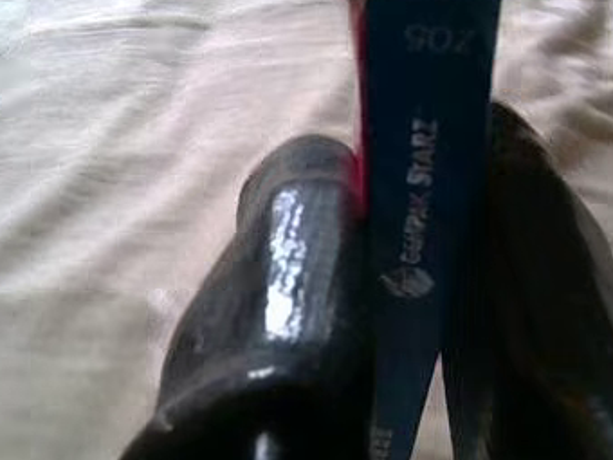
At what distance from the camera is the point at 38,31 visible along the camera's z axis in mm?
548

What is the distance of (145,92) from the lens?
0.49 meters

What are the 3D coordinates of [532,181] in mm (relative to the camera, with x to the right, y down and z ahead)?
(23, -5, 70)

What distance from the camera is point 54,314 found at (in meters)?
0.38

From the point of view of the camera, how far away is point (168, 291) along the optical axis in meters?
0.38

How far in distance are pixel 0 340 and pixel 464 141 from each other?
1.194 feet

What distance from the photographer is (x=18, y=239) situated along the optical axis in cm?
42.1

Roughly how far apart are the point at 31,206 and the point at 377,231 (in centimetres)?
40.3

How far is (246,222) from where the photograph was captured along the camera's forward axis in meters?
0.07

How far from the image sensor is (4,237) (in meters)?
0.42

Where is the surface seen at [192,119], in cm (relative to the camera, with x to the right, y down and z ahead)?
(-7.3, -6.9, 46.4)

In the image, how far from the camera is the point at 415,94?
6.2 centimetres

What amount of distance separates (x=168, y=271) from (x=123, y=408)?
7.7cm

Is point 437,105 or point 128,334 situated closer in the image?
point 437,105

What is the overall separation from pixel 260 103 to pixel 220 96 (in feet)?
0.09

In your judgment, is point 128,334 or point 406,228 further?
point 128,334

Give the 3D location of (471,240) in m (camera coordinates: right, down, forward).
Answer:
(0.016, 0.001, 0.071)

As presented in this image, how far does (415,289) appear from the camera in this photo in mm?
76

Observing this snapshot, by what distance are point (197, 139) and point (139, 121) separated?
0.150 feet

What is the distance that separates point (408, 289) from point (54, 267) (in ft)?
1.18
